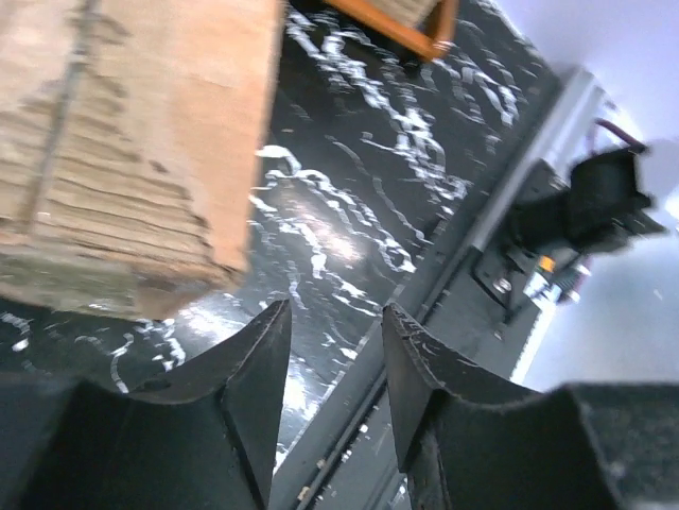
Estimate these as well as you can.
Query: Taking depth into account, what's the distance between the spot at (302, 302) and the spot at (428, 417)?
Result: 11.0 in
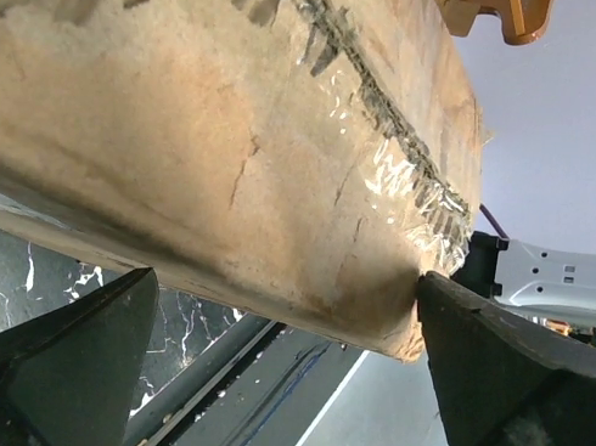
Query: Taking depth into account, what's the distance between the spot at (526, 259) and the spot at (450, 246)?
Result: 14.5 in
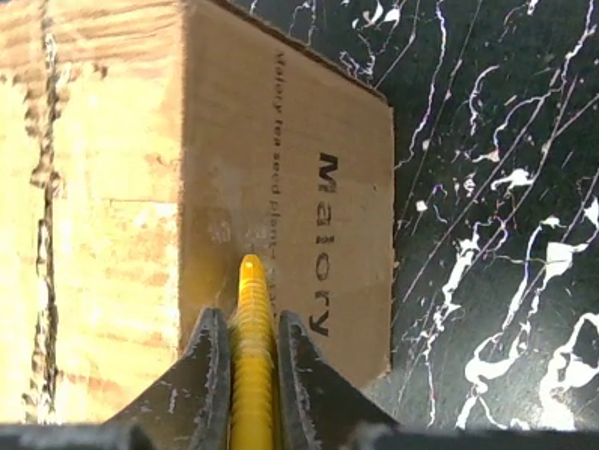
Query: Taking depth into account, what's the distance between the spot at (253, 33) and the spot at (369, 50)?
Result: 7.5 in
